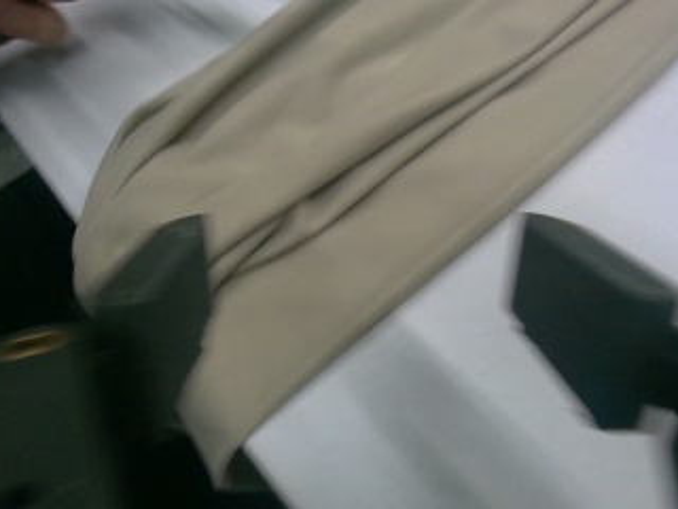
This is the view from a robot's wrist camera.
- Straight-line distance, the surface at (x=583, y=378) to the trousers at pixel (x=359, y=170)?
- 11.6 cm
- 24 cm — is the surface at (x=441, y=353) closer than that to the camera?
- yes
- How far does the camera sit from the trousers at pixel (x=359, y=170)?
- 17.8 cm
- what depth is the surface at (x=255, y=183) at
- 17.9 cm
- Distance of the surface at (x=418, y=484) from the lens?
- 12.1 cm
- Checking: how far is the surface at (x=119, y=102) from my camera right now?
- 22.0 cm
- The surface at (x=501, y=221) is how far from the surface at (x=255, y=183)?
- 9.2 cm
